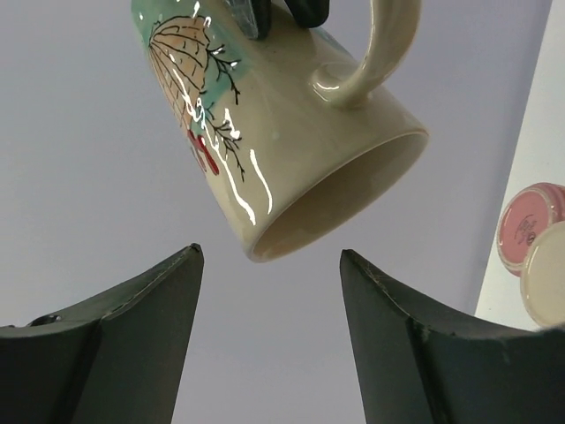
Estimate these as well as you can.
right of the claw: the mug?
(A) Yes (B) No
A
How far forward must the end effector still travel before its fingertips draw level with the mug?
0.6in
